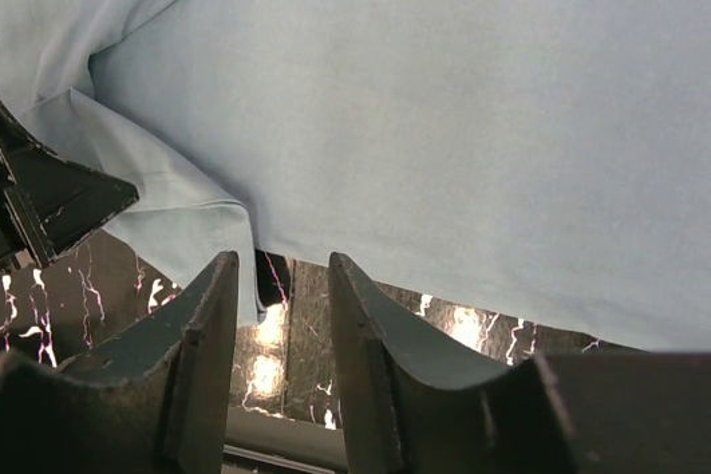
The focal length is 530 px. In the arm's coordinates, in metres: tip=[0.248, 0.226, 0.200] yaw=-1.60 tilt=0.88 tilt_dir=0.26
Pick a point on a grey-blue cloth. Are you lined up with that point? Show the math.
Grey-blue cloth: at (435, 75)
Spot straight below the gripper: (385, 217)
Gap right in the image ≈ 0.031 m
Gap up in the image ≈ 0.085 m
Image right, in the arm's axes = (cos(yaw), sin(yaw)) = (cos(-1.60), sin(-1.60)) = (-0.029, -1.000)
Image up, in the arm's axes = (-sin(yaw), cos(yaw)) = (1.000, -0.029)
Move = gap right × image right + gap up × image up = 0.031 × (-0.029, -1.000) + 0.085 × (1.000, -0.029) = (0.084, -0.033) m
Goal = tip + move = (0.248, 0.226) + (0.084, -0.033) = (0.332, 0.193) m
Length of the move = √(0.084² + (-0.033)²) = 0.090 m
Lined up (within 0.02 m)? 0.090 ≥ 0.02, so no
